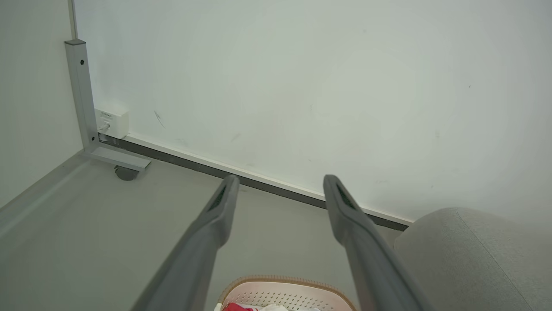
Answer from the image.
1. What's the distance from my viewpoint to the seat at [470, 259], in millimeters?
About 455 millimeters.
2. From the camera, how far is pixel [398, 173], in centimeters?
76.9 centimeters from the camera.
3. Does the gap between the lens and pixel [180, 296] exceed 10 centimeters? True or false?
false
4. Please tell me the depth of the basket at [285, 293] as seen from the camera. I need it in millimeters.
459 millimeters, roughly.
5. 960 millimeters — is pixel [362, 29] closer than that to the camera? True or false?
true
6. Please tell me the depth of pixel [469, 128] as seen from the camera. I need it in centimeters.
I'd estimate 65.6 centimeters.
